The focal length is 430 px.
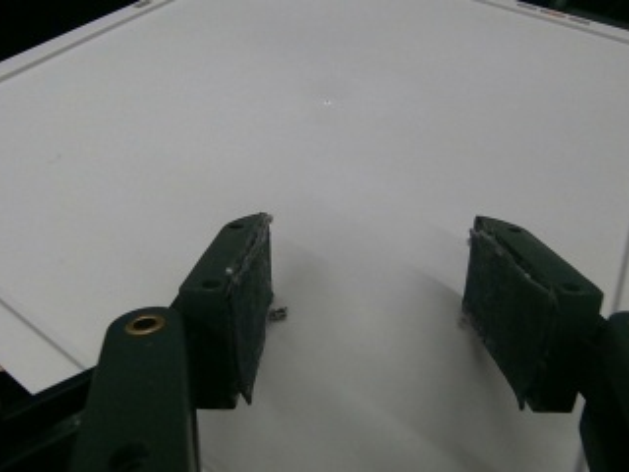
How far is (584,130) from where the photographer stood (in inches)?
6.14

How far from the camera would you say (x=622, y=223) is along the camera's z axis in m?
0.127

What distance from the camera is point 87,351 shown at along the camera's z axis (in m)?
0.107

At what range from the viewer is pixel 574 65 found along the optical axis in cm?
18.5

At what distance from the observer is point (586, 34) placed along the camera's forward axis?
8.01 inches

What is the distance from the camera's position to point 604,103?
16.6 cm

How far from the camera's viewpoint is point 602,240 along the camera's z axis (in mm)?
123

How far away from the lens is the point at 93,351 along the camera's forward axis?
4.22 inches
